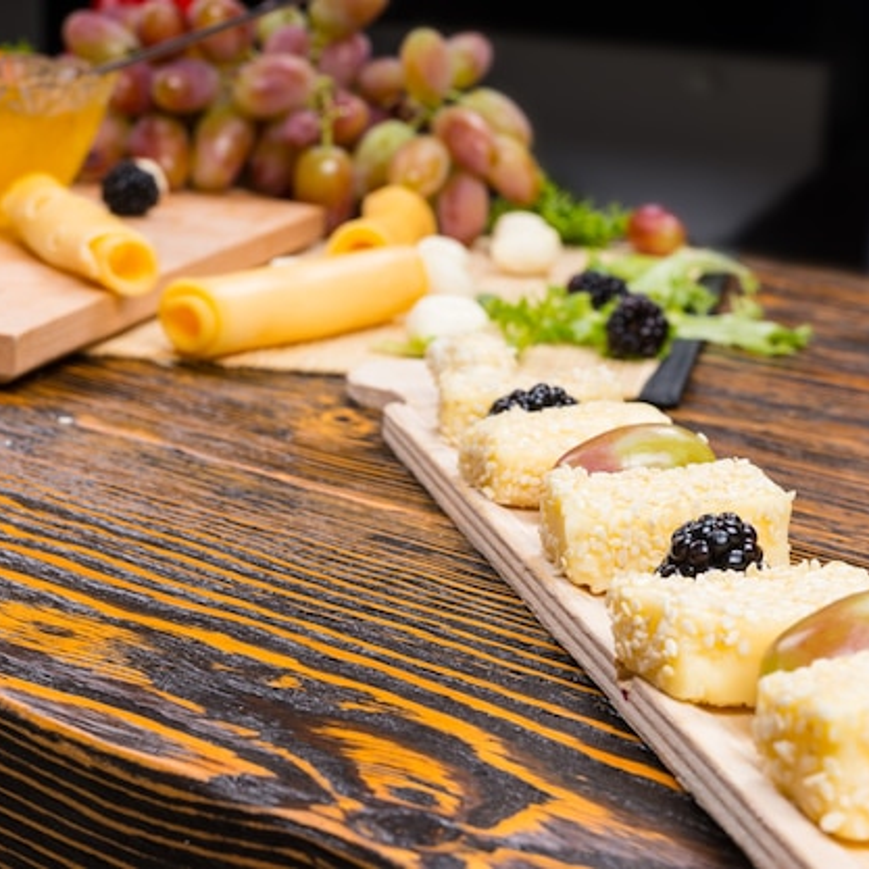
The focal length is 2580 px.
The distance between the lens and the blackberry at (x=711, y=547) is 57.1 cm.
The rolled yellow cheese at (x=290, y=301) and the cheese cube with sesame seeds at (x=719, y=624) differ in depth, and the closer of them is the cheese cube with sesame seeds.
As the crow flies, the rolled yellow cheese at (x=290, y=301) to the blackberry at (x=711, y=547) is 25.8 cm.
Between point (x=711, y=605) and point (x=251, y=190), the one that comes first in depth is point (x=711, y=605).
